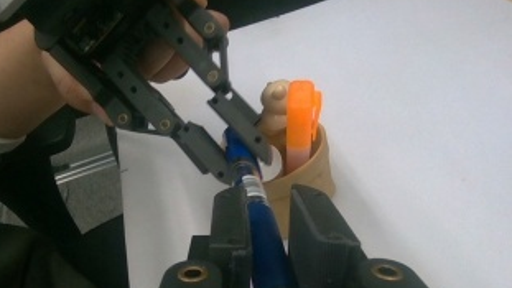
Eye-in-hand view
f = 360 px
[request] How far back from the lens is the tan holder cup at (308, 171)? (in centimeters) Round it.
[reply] 24 cm from the camera.
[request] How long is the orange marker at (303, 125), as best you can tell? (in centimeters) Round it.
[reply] 5 cm end to end.
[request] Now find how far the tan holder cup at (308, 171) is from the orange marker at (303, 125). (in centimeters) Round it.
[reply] I'd say 4 cm.
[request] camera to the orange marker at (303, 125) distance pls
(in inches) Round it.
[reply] The orange marker at (303, 125) sits about 8 in away.
